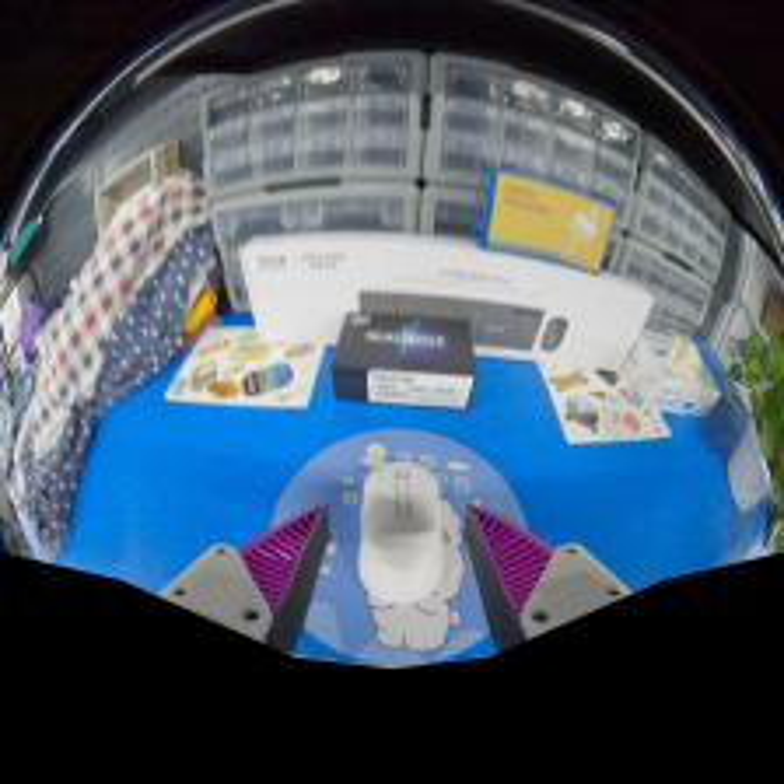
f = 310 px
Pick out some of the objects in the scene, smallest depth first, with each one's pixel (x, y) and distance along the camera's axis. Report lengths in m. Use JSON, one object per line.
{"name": "round blue mouse pad", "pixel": [344, 624], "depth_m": 0.174}
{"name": "white computer mouse", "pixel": [400, 554], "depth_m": 0.180}
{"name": "yellow and blue box", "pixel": [516, 211], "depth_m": 0.245}
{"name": "black box", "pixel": [376, 358], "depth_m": 0.300}
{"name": "clear plastic storage drawer", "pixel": [449, 211], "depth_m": 0.309}
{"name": "clear plastic storage drawer", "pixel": [341, 208], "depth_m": 0.317}
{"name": "sticker sheet", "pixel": [589, 407], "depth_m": 0.326}
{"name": "white keyboard box", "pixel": [299, 285], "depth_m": 0.329}
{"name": "sticker sheet", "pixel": [229, 365], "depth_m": 0.362}

